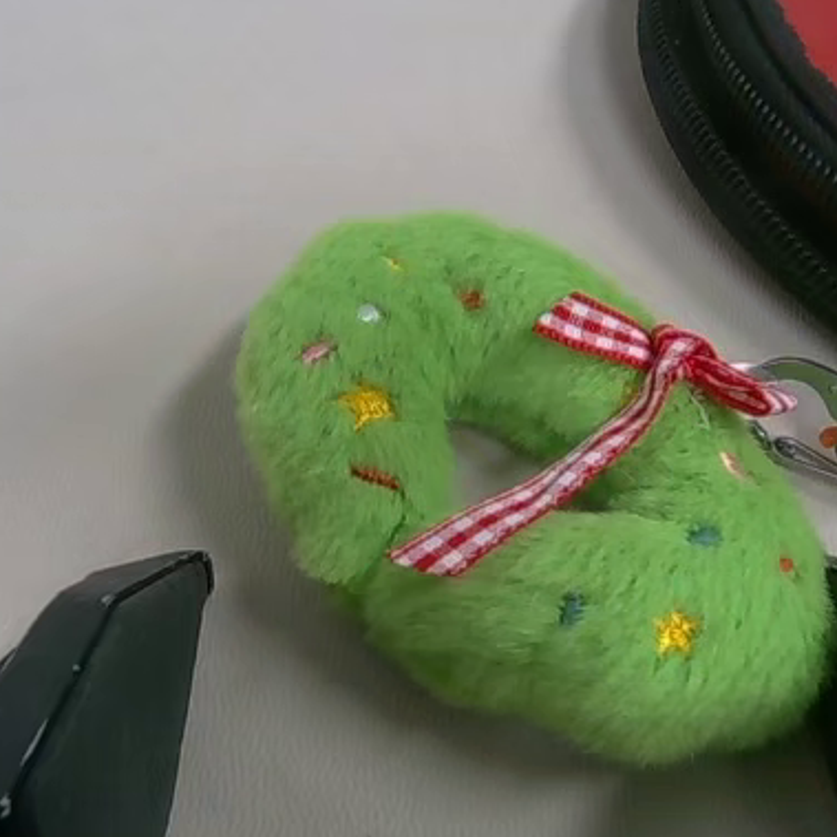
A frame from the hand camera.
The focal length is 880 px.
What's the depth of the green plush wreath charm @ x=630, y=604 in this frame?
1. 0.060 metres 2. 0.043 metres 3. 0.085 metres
3. 0.085 metres
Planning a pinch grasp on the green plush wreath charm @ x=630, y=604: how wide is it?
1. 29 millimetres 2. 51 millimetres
2. 51 millimetres
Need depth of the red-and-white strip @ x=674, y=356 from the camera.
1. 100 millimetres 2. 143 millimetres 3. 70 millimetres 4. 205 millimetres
1. 100 millimetres
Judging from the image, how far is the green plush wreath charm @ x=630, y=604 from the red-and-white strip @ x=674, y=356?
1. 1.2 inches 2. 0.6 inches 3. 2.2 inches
1. 1.2 inches
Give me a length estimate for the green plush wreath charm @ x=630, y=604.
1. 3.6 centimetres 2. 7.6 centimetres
2. 7.6 centimetres
